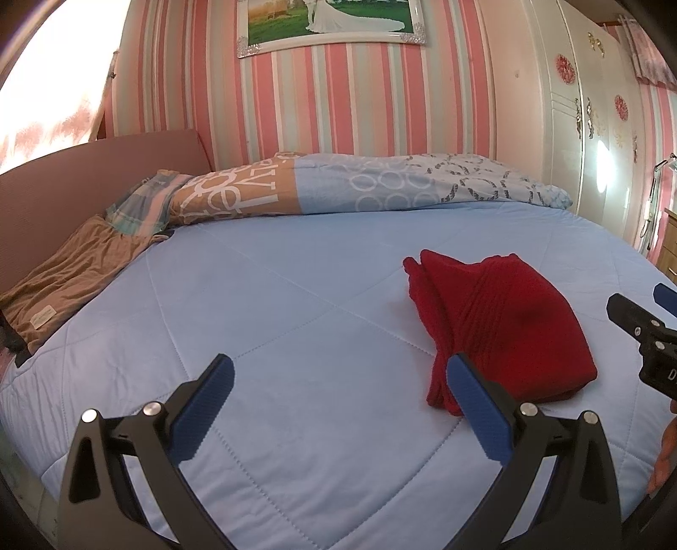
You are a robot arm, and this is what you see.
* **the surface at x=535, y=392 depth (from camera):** 18.4 cm
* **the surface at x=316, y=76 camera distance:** 139.7 cm
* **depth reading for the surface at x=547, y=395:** 18.2 cm
